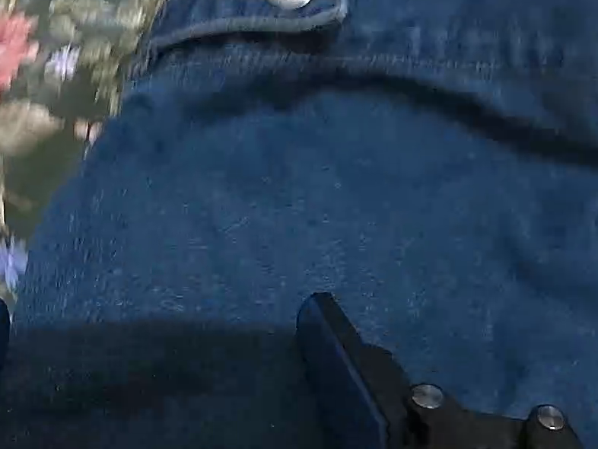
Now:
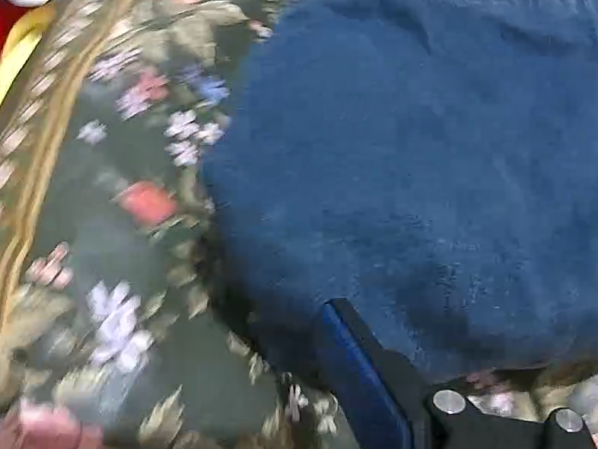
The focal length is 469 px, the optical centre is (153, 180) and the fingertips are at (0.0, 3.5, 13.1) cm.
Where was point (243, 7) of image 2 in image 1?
[53, 107]
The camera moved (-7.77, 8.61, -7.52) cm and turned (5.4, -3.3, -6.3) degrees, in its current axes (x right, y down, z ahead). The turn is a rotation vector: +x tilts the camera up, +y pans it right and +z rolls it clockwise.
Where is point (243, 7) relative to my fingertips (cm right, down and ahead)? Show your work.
Same point in image 1: (53, 107)
Lens distortion: large, but it has little effect on this depth
With the camera's turn undone = (53, 107) rotated by (-5.4, 3.3, 6.3) degrees = (88, 143)
Disparity in x = 88 - 243 = -155 px
Pixels from centre = 88 - 153 = -65 px
Depth = (focal length * move right - pixels from centre * move ahead) / disparity = (469 * (-7.77) - (-65) * (-7.52)) / (-155) = (-3644.13 - 488.8) / (-155) = -4132.93 / (-155) = 26.7 cm
Right of the camera: about 5.4 cm
Down from the camera: about -10.4 cm
From the fingertips = (right, down, depth) - fingertips = (5.4, -10.4, 26.7) - (0.0, 3.5, 13.1) = (5.4, -13.9, 13.6) cm
Between the fingers? no
